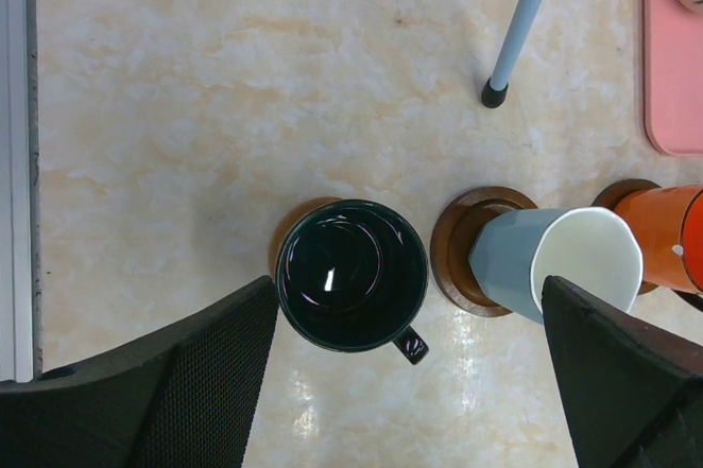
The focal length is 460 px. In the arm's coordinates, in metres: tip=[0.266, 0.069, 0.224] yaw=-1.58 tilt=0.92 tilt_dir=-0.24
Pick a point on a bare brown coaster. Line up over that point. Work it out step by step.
Bare brown coaster: at (486, 202)
Where the gripper would land: (331, 258)
Error right in the picture ≈ 0.128 m
Error up in the picture ≈ 0.046 m
Picture right, in the arm's axes = (cos(yaw), sin(yaw)) = (cos(-1.58), sin(-1.58)) = (-0.009, -1.000)
Picture up, in the arm's axes = (-sin(yaw), cos(yaw)) = (1.000, -0.009)
Move = error right × picture right + error up × picture up = 0.128 × (-0.009, -1.000) + 0.046 × (1.000, -0.009) = (0.045, -0.128) m
New position = tip + move = (0.266, 0.069) + (0.045, -0.128) = (0.311, -0.059) m
Length of the move = √(0.045² + (-0.128)²) = 0.136 m
Lined up already (within 0.02 m)? 0.136 ≥ 0.02, so no
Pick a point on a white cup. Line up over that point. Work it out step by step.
White cup: at (575, 244)
Where the gripper would land: (331, 258)
Error right in the picture ≈ 0.151 m
Error up in the picture ≈ 0.012 m
Picture right, in the arm's axes = (cos(yaw), sin(yaw)) = (cos(-1.58), sin(-1.58)) = (-0.009, -1.000)
Picture up, in the arm's axes = (-sin(yaw), cos(yaw)) = (1.000, -0.009)
Move = error right × picture right + error up × picture up = 0.151 × (-0.009, -1.000) + 0.012 × (1.000, -0.009) = (0.011, -0.151) m
New position = tip + move = (0.266, 0.069) + (0.011, -0.151) = (0.277, -0.082) m
Length of the move = √(0.011² + (-0.151)²) = 0.151 m
Lined up already (within 0.02 m)? 0.151 ≥ 0.02, so no
